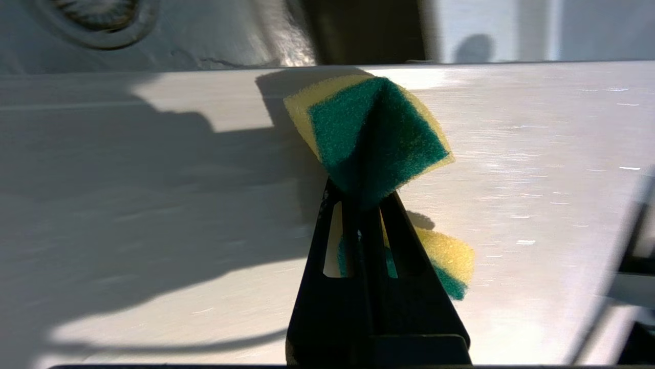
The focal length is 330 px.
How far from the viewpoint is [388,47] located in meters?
0.425

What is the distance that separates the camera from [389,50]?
425mm
